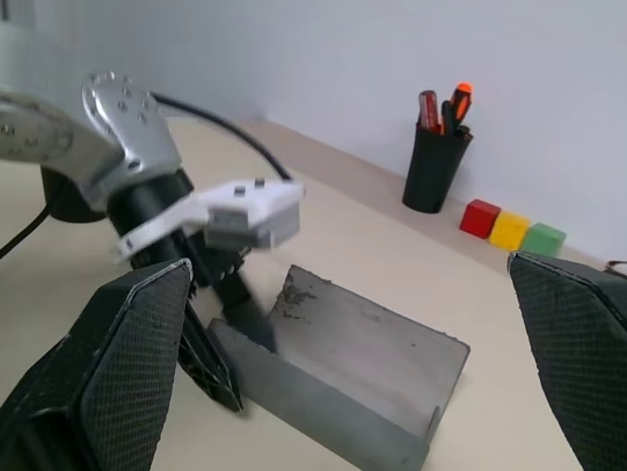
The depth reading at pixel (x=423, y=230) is 624 millimetres.
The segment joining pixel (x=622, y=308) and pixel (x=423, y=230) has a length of 564 millimetres.
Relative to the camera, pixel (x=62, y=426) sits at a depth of 55 millimetres.
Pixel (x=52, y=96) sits 223 millimetres from the camera.
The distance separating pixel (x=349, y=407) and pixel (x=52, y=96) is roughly 223 millimetres.
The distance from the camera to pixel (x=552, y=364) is 84 millimetres.
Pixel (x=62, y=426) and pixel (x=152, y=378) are 22 millimetres apart.
